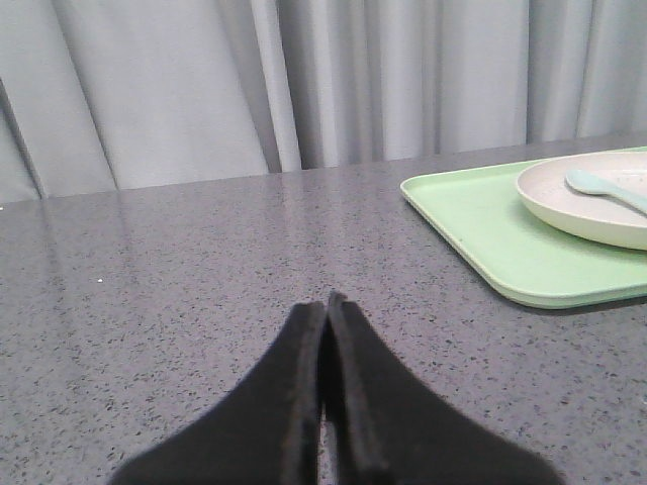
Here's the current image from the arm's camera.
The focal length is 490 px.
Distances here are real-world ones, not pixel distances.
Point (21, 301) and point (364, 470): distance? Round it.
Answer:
39 centimetres
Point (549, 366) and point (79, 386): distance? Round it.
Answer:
24 centimetres
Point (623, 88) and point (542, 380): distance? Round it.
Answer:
57 centimetres
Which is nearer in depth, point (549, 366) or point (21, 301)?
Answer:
point (549, 366)
